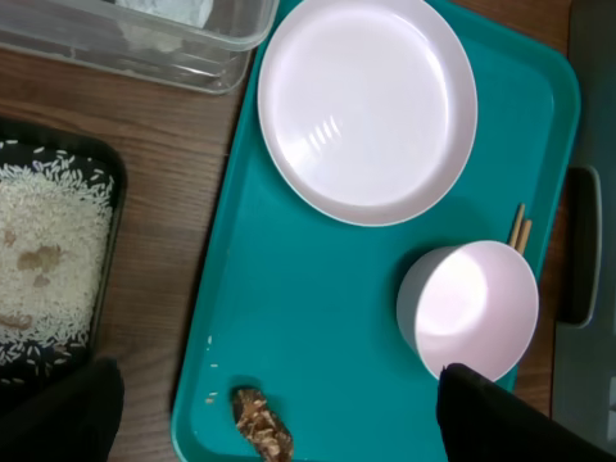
the camera and the surface at <433, 37> less than 800 millimetres apart? Answer yes or no. -> yes
The surface at <177, 44> is how far from the camera? Roughly is fine. Say it as you would aloud. -> two hundred fifty-five millimetres
I need to know: is the surface at <548, 188> over 800 millimetres from the camera? Answer yes or no. -> no
